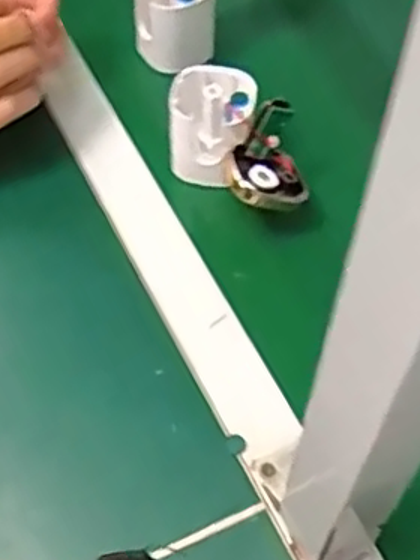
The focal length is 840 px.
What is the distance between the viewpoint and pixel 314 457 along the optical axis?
0.354 meters

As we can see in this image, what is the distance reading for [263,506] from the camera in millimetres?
461

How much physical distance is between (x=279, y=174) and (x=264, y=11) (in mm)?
234

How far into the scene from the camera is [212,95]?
57.5 centimetres

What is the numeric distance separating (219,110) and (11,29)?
0.478 ft

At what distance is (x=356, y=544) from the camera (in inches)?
17.48

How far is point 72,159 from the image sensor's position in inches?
23.75

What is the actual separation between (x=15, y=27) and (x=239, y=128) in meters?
0.159

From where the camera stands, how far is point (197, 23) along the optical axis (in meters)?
0.643

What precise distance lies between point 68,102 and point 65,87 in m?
0.012

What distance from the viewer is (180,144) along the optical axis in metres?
0.595

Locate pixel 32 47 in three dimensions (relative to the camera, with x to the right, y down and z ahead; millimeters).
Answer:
(-118, -154, 558)

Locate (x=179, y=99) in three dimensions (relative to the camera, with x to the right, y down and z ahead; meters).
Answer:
(-0.021, -0.122, 0.576)

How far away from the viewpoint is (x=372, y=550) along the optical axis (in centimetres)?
44.5

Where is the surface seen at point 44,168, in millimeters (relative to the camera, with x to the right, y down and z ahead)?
(-119, -79, 600)

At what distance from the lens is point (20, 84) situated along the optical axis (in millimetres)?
560
